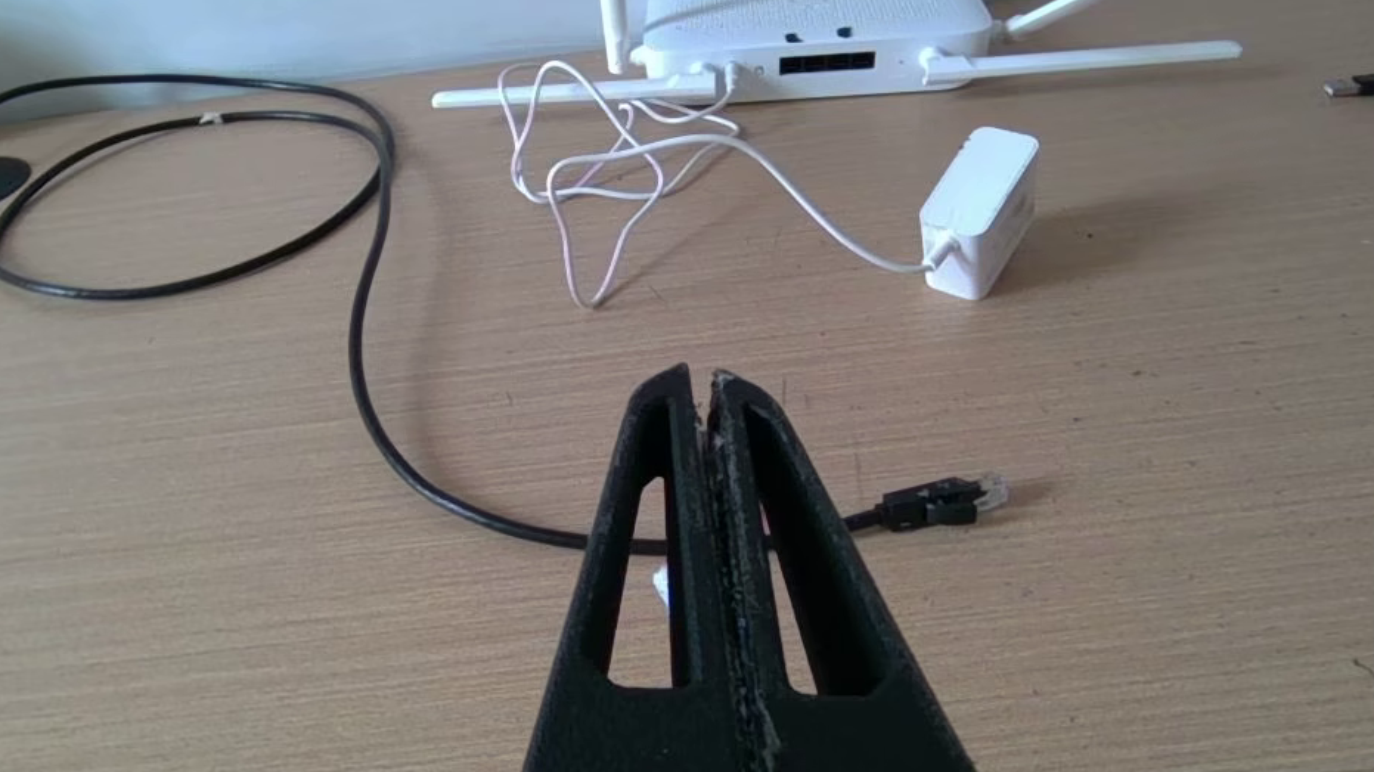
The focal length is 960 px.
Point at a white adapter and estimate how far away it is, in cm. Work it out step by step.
Position in the image: (983, 211)
Edge pixels: (935, 290), (1021, 133)
Size in pixels = √((1021 - 935)² + (290 - 133)²) = 179 px
True size ≈ 7.3 cm
Distance = focal length × true size / size in pixels = 960 × 7.3 / 179 = 39.2 cm
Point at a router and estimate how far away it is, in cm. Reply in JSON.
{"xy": [816, 28], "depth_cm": 56.4}
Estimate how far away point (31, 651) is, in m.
0.33
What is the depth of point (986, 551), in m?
0.32
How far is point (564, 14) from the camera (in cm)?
65.8
